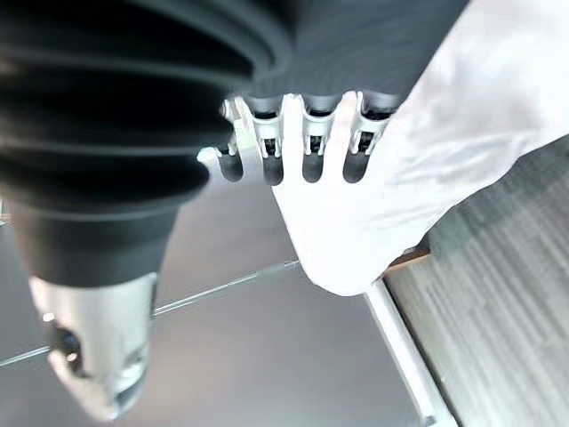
Guess how far the spot at pixel 252,81 is from the lens. Give it in centimeters. Round it. Its depth is about 8 centimetres.
the depth at the spot at pixel 505,224 in centimeters? Round it. That's 92 centimetres.
The spot at pixel 60,237 — depth in centimeters? Round it. About 8 centimetres from the camera.
Which would the camera see as farther away: the spot at pixel 160,208 or the spot at pixel 500,294? My answer is the spot at pixel 500,294.
what depth is the spot at pixel 338,20 at
Give it in centimeters. Round it. It's roughly 10 centimetres from the lens.
Roughly how far is the spot at pixel 160,67 from the spot at pixel 338,20 in the actual scene in centimeters? Round it. My estimate is 6 centimetres.
Work out how far the spot at pixel 160,67 is from the camera's viewpoint. Give it in centimeters. Round it. It's 8 centimetres away.
dist the spot at pixel 505,224 to the spot at pixel 252,81 in centimeters? Round it. About 114 centimetres.
